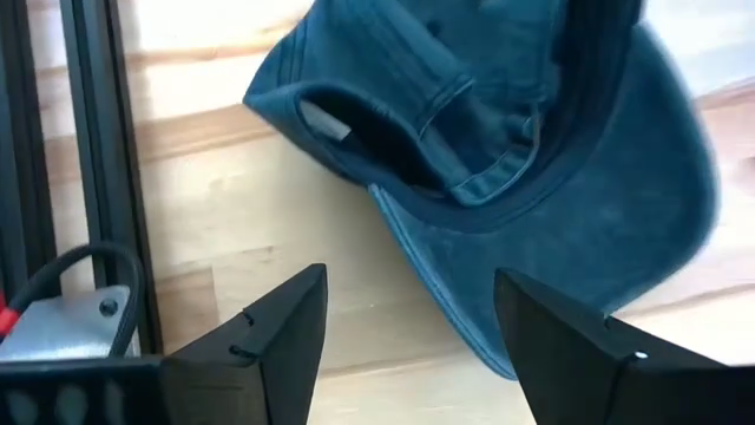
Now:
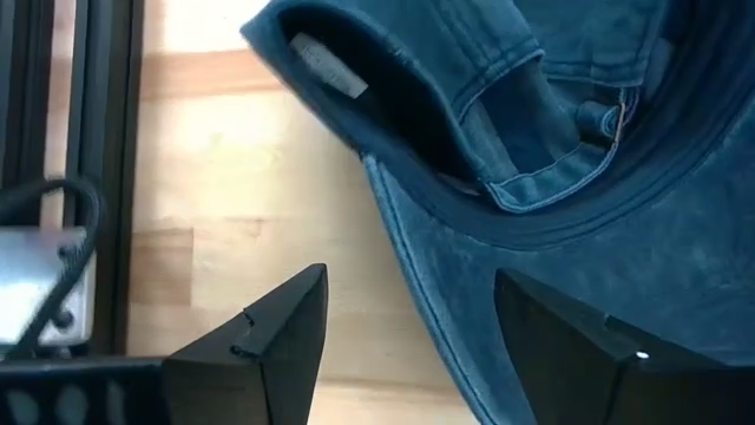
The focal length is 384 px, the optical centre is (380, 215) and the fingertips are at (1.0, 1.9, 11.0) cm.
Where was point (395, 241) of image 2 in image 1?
[402, 243]
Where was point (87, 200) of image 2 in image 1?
[121, 259]
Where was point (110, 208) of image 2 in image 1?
[135, 263]
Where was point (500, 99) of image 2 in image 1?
[447, 121]
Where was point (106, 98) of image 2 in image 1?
[113, 167]
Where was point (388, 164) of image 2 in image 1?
[386, 188]
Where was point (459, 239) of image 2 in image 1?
[441, 233]
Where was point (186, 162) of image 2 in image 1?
[192, 211]
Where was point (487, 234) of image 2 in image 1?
[459, 225]
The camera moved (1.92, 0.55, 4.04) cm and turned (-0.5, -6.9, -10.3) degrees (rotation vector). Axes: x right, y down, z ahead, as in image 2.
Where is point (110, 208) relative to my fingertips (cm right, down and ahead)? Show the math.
Match in image 1: (135, 263)
Lens distortion: small
Corrected for the turn = (135, 263) rotated by (0.5, 6.9, 10.3) degrees = (192, 219)
Shift in x = 192 - 110 = 82 px
Pixels from centre = 192 - 380 = -188 px
Depth = (focal length · move right - pixels from centre · move ahead) / shift = (384 · 1.92 - (-188) · 4.04) / 82 = (737.28 - (-759.52)) / 82 = 1496.8 / 82 = 18.3 cm
Right of the camera ≈ -13.1 cm
Down from the camera ≈ -0.4 cm
Offset = (right, down, depth) - fingertips = (-13.1, -0.4, 18.3) - (1.0, 1.9, 11.0) = (-14.1, -2.3, 7.3) cm
Between the fingers? no
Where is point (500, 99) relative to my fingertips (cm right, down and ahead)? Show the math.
Match in image 1: (447, 121)
Lens distortion: small
Corrected for the turn = (447, 121) rotated by (0.5, 6.9, 10.3) degrees = (513, 133)
Shift in y = 133 - 99 = 34 px
Pixels from centre = 133 - 215 = -82 px
Depth = (focal length · move down - pixels from centre · move ahead) / shift = (384 · 0.55 - (-82) · 4.04) / 34 = (211.2 - (-331.28)) / 34 = 542.48 / 34 = 16.0 cm
Right of the camera = (x - centre x) · depth / focal length = (500 - 380) · 16.0 / 384 = 5.0 cm
Down from the camera = (y - centre y) · depth / focal length = (99 - 215) · 16.0 / 384 = -4.8 cm
Offset = (right, down, depth) - fingertips = (5.0, -4.8, 16.0) - (1.0, 1.9, 11.0) = (4.0, -6.7, 5.0) cm
Between the fingers? no
